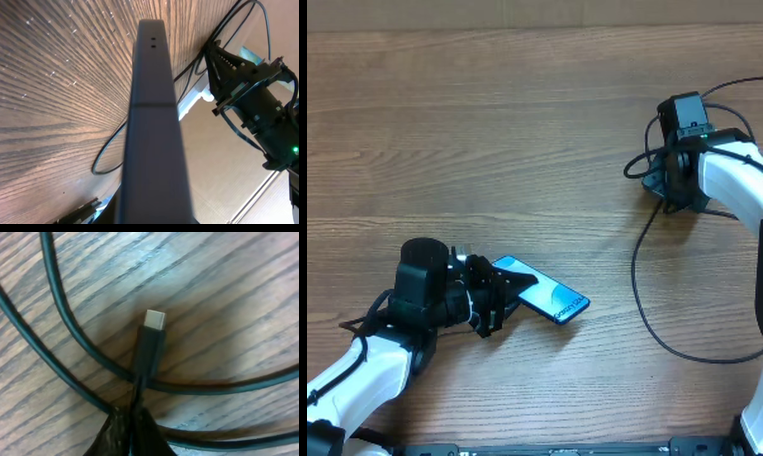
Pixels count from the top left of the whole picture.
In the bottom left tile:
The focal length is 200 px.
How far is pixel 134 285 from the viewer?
94 mm

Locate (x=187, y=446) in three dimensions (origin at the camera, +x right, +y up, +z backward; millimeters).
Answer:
(19, -53, -104)

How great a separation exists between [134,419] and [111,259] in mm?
71

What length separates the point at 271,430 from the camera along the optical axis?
10.5cm

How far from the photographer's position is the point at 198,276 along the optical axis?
9.3 cm

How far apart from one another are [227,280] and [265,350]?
0.04 m

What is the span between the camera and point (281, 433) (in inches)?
4.13

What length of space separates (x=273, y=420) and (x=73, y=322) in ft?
0.36

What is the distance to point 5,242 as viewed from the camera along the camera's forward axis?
9.1 cm

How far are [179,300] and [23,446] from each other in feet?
0.38

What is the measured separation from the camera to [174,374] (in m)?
0.10

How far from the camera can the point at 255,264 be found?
3.64 inches

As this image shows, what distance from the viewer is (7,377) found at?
10.3cm

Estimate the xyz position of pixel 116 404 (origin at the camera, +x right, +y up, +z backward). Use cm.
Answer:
(-1.7, -3.1, -10.3)

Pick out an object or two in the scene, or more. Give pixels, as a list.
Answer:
- black cable (69, 319)
